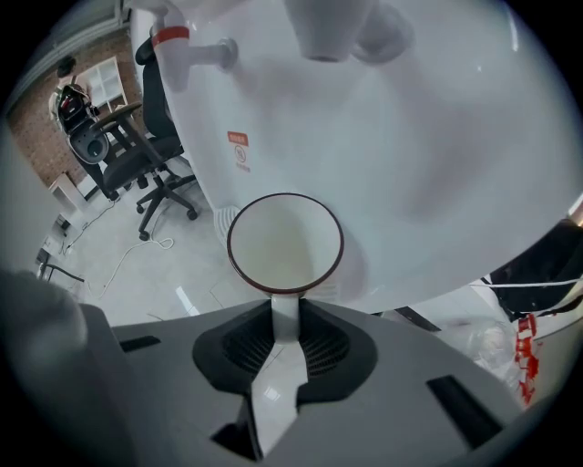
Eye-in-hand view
Query: please estimate depth for the surface at column 219, row 121
Result: 11 centimetres
Query: distance from camera to the surface at column 207, row 216?
Result: 80 centimetres
Query: Looking at this photo, what's the depth of the surface at column 260, row 146?
Result: 10 centimetres
Query: Give the depth of the surface at column 171, row 196 relative to the camera.
Result: 73 centimetres
Query: Depth-wise, which is further back, the surface at column 261, row 119 or the surface at column 220, row 176?
Result: The surface at column 220, row 176
Query: How far is the surface at column 209, row 269 from me, looking through this camera?
Result: 63 centimetres
Query: Measure the surface at column 261, row 119 to the surface at column 219, row 121, straight line.
Result: 6 centimetres
